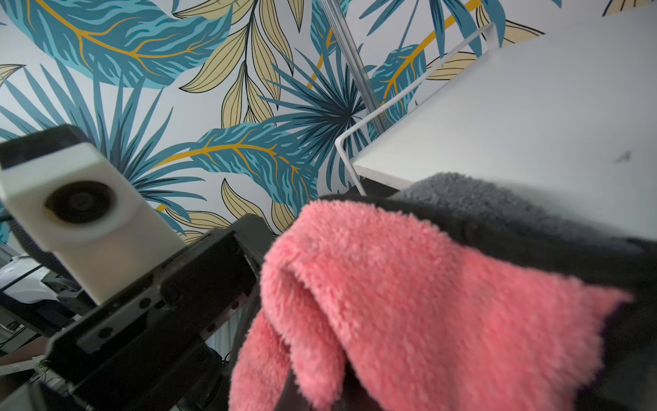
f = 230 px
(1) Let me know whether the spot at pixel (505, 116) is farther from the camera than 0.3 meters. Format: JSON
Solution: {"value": false}
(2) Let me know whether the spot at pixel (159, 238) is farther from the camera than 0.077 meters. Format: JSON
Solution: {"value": true}
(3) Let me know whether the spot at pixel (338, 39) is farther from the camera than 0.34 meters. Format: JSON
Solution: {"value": true}
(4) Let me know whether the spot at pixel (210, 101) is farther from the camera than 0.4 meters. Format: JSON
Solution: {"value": true}
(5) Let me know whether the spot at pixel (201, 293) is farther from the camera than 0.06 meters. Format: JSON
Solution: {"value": true}
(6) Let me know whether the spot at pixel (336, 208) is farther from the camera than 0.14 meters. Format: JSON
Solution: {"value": false}
